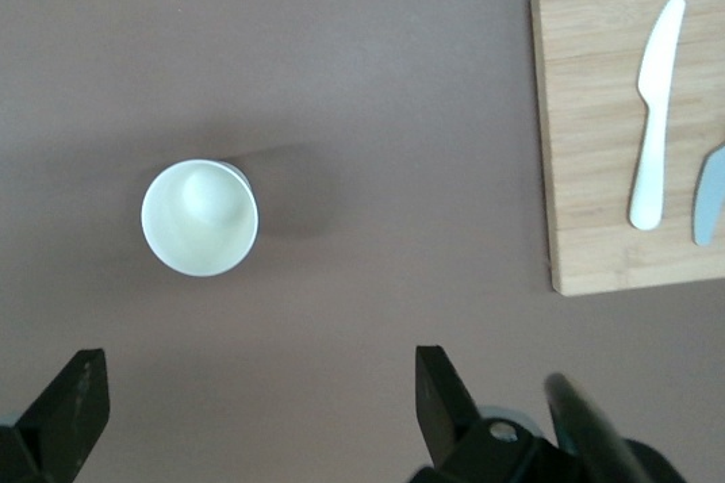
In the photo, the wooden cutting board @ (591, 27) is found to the right of the gripper.
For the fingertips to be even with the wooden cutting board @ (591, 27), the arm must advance 9.3 inches.
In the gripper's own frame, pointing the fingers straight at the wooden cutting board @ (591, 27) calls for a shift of 9.1 inches right and 5.3 inches up.
